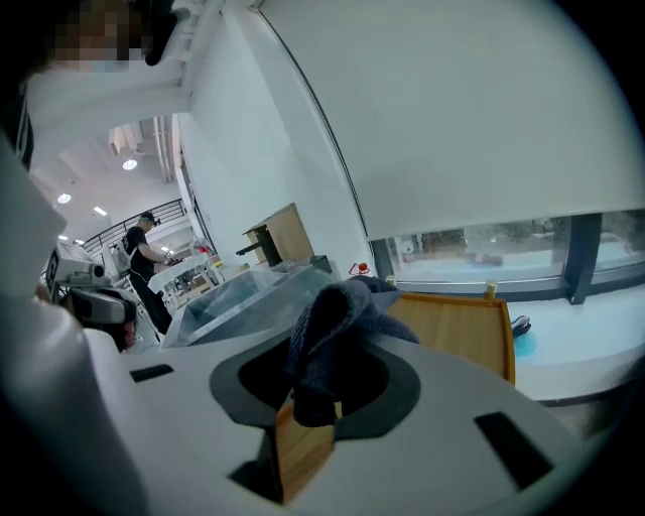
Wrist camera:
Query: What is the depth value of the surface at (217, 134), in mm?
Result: 794 mm
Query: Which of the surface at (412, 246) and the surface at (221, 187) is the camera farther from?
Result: the surface at (221, 187)
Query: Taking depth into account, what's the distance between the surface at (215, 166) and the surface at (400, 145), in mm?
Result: 1301 mm
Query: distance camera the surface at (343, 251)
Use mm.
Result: 554 mm
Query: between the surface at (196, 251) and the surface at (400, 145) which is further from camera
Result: the surface at (196, 251)
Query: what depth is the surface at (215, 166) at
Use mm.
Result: 999 mm
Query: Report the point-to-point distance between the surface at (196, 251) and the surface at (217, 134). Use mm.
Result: 5170 mm
